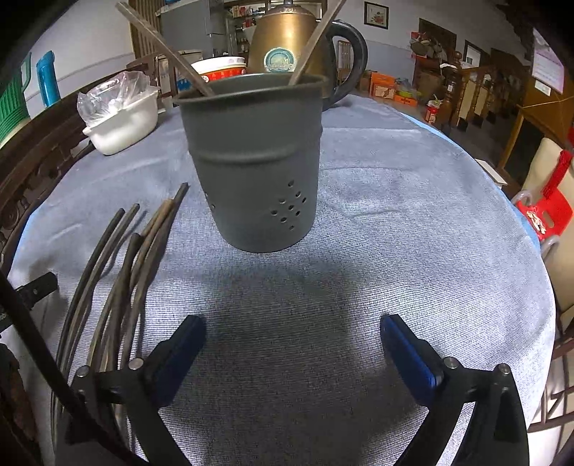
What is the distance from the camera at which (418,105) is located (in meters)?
2.838

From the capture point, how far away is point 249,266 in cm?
14.0

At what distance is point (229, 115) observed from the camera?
0.238 ft

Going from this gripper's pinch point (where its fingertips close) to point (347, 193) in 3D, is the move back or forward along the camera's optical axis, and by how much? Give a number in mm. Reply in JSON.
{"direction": "forward", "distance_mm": 54}

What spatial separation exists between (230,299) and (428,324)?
0.122m

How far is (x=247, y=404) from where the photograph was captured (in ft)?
0.296

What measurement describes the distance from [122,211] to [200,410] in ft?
0.587

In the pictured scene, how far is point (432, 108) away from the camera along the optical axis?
6.651 feet

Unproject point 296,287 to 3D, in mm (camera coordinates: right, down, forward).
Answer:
(4, 21, 130)

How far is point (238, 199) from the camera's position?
111 millimetres

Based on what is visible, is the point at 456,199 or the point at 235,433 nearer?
the point at 235,433

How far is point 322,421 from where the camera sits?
0.085 meters

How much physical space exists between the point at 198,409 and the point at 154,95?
49.5cm

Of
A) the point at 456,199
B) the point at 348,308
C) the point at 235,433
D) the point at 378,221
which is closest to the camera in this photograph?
the point at 235,433

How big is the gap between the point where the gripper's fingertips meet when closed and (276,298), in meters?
0.014

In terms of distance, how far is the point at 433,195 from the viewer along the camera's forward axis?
0.185m

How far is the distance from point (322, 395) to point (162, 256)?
14.1 centimetres

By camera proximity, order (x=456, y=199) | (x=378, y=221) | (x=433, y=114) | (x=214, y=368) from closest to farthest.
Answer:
(x=214, y=368)
(x=378, y=221)
(x=456, y=199)
(x=433, y=114)

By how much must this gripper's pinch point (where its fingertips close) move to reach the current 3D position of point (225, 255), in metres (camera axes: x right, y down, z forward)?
(-0.045, -0.035, 0.016)

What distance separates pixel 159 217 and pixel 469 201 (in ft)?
1.012

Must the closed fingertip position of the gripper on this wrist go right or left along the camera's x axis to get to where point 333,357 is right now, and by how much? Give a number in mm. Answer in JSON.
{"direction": "right", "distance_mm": 22}

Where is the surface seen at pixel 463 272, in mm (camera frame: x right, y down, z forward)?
(133, 15, 131)

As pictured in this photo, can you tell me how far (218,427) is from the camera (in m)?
0.082

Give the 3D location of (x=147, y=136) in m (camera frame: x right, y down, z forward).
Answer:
(-0.284, -0.233, 0.327)

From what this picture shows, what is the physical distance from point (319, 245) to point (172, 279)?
0.341ft

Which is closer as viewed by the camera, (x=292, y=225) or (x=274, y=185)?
(x=274, y=185)

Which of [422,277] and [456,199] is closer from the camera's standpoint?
[422,277]
